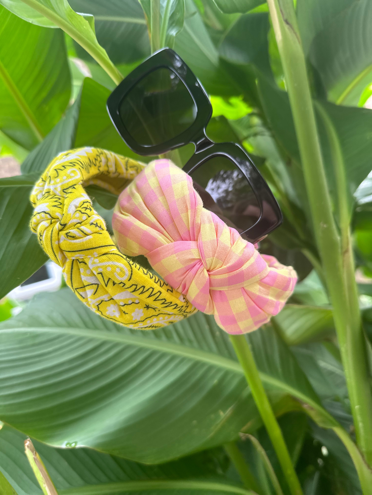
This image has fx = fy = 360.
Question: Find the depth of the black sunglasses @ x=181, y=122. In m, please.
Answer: 0.28

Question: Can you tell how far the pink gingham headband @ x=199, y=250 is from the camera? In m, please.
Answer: 0.22

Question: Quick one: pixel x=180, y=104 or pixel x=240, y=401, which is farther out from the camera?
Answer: pixel x=240, y=401

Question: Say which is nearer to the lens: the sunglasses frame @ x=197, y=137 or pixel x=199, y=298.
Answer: pixel x=199, y=298

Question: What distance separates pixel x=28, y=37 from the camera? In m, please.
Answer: 0.34

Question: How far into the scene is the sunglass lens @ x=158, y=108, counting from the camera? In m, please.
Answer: 0.28

